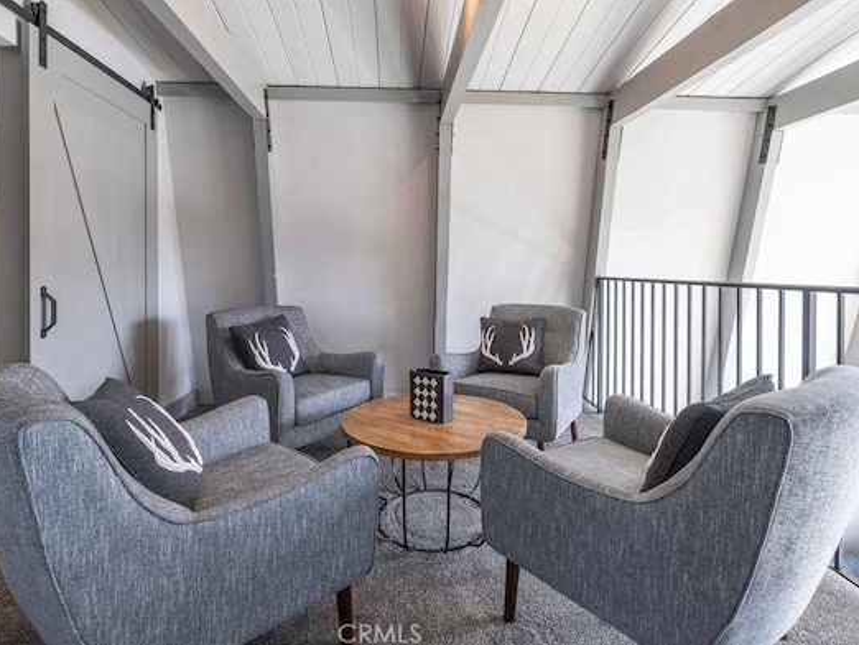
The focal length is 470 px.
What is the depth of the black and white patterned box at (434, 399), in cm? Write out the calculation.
Endpoints: (430, 368), (430, 423)
Actual size ≈ 23.2 cm
Apparent size = 423 - 368 = 55 px
Depth = focal length * actual size / apparent size = 470 * 23.2 / 55 = 198.3 cm
